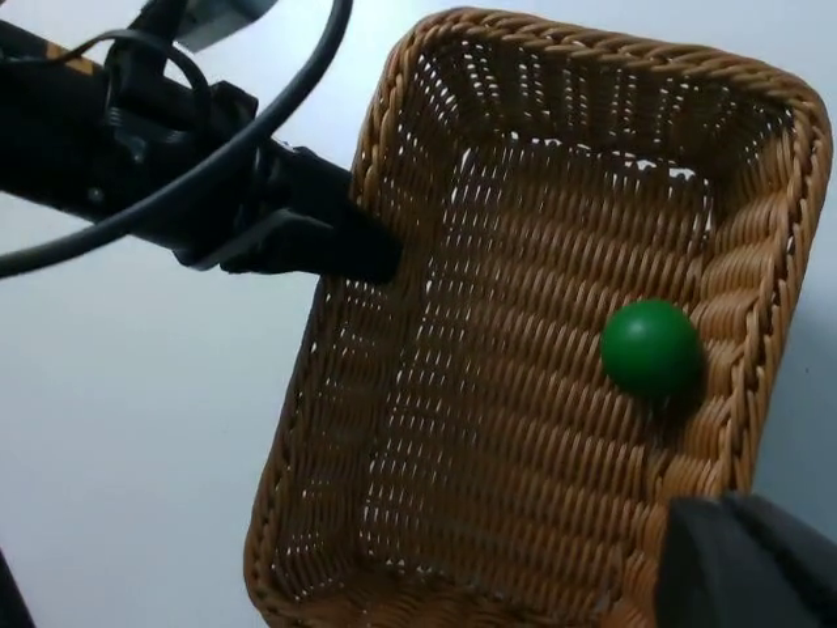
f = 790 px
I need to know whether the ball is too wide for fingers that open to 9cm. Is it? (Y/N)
N
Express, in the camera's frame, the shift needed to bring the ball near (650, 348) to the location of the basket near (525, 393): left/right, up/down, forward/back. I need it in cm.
Left: 5.0cm, down: 2.5cm and forward: 5.5cm
